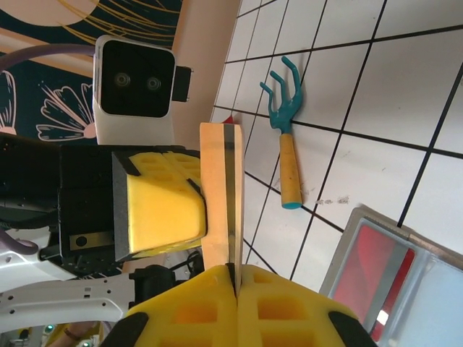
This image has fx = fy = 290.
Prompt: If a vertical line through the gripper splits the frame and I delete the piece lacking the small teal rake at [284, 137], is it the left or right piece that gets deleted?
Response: Left.

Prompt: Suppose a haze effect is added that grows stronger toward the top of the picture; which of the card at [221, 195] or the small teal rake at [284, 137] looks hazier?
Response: The small teal rake.

